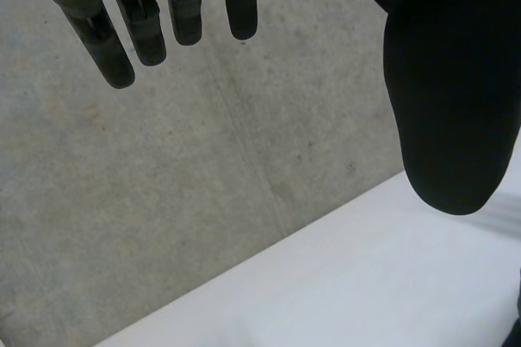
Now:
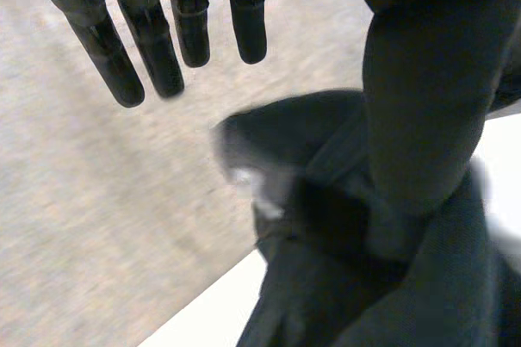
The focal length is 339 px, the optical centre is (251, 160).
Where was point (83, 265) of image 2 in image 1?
[193, 192]
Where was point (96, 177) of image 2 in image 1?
[213, 114]
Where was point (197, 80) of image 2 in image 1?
[316, 32]
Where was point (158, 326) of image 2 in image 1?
[246, 257]
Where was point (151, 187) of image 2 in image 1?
[258, 131]
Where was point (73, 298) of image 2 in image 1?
[182, 218]
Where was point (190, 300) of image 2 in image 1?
[277, 240]
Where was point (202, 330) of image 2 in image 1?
[290, 268]
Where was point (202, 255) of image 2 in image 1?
[293, 202]
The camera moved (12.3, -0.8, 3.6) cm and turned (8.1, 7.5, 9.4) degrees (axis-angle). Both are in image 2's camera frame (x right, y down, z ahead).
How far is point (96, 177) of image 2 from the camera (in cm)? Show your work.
Same point in image 1: (213, 114)
Lens distortion: small
Corrected for the turn = (213, 114) rotated by (-8.1, -7.5, -9.4) degrees = (165, 172)
Parallax in x = 165 - 96 = 69 px
Pixels from centre = 165 - 251 = -86 px
Depth = (focal length × move right - pixels from centre × move ahead) / parallax = (339 × 12.3 - (-86) × 3.6) / 69 = (4169.7 - (-309.6)) / 69 = 4479.3 / 69 = 64.9 cm
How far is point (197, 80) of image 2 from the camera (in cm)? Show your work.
Same point in image 1: (316, 32)
Lens distortion: small
Corrected for the turn = (316, 32) rotated by (-8.1, -7.5, -9.4) degrees = (253, 81)
Parallax in x = 253 - 197 = 56 px
Pixels from centre = 253 - 251 = 2 px
Depth = (focal length × move right - pixels from centre × move ahead) / parallax = (339 × 12.3 - 2 × 3.6) / 56 = (4169.7 - 7.2) / 56 = 4162.5 / 56 = 74.3 cm
